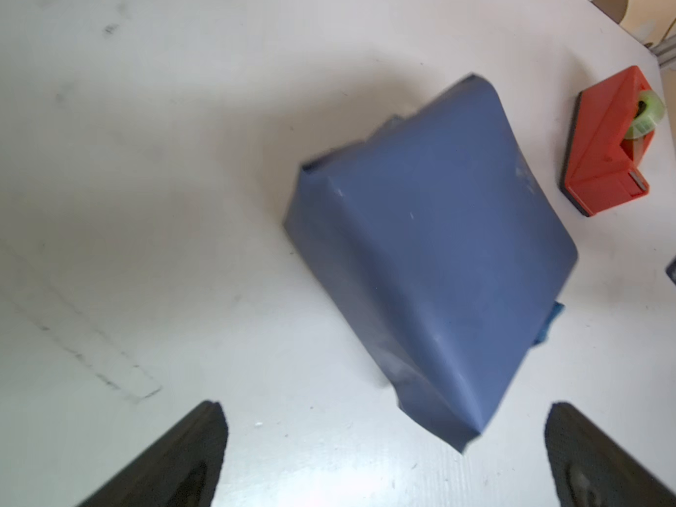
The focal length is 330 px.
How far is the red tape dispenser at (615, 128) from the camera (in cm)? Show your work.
Physical span ~ 16.0 cm
Opposite edges: (599, 212), (627, 68)
Apparent span = sqrt((627 - 599)**2 + (212 - 68)**2) = 147 px
Distance from the camera = focal length * physical span / apparent span = 330 * 16.0 / 147 = 35.9 cm
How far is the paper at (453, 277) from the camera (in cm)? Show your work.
Physical span ~ 14.0 cm
Opposite edges: (375, 132), (510, 382)
Apparent span = sqrt((510 - 375)**2 + (382 - 132)**2) = 284 px
Distance from the camera = focal length * physical span / apparent span = 330 * 14.0 / 284 = 16.3 cm
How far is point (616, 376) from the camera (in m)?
0.37
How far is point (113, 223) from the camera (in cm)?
15.9
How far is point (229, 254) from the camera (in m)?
0.18
